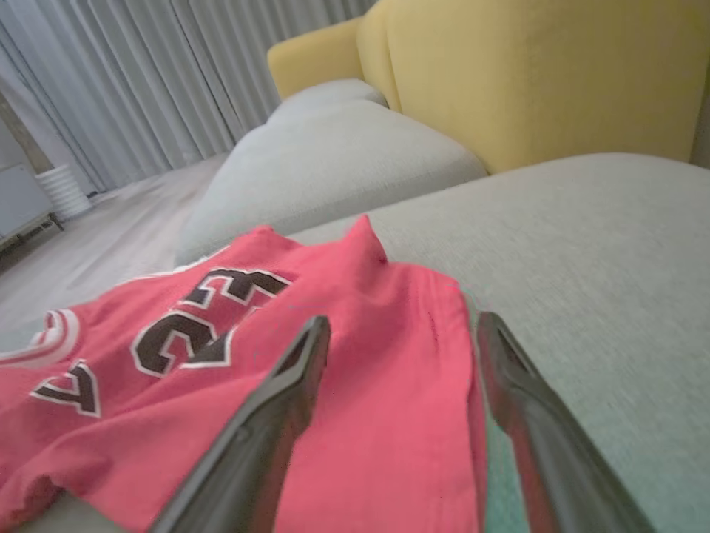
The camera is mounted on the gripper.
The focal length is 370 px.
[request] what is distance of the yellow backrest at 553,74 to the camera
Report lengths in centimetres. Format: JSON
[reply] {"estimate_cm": 46.6}
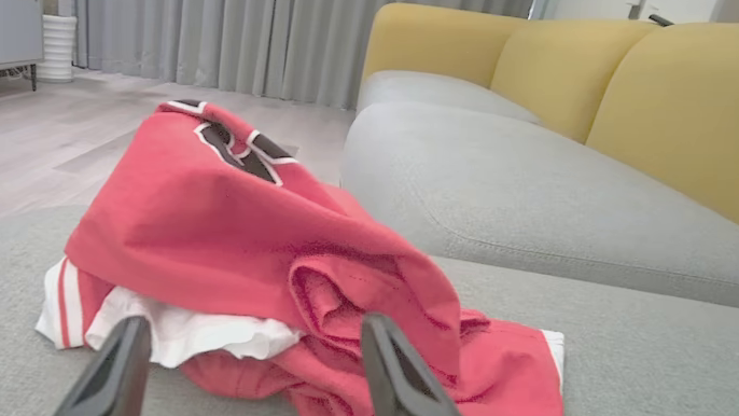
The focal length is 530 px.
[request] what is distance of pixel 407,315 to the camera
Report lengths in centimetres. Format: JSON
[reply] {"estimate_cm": 24.6}
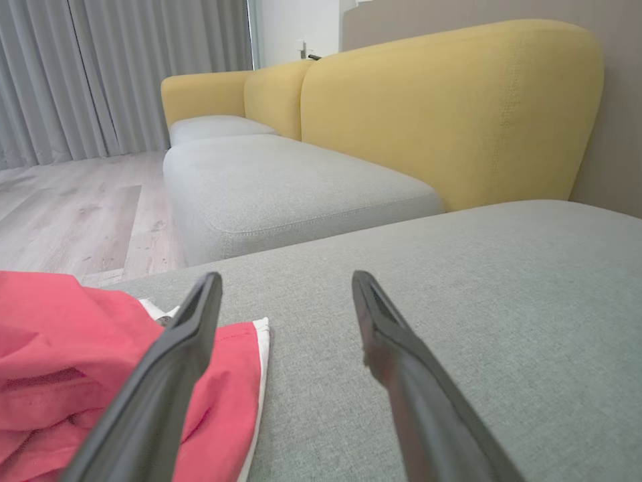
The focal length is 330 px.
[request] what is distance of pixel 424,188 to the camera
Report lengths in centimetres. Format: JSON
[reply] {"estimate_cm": 78.6}
